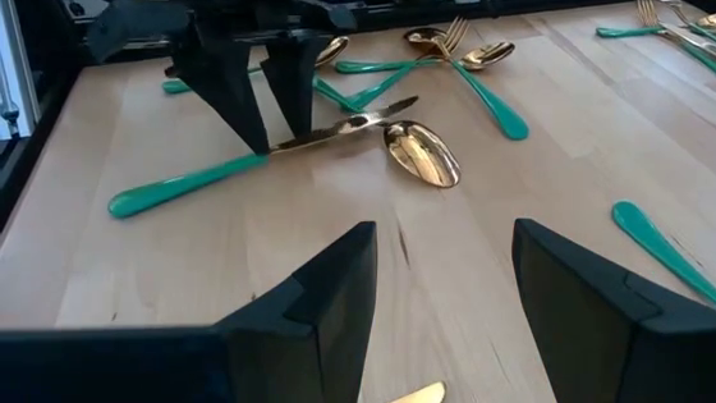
The handle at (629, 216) sits toward which compass direction, east or west, if this photo was taken with the camera level and looking north?
east
Which side of centre, left or right, is the only one the handle is absent from?
left
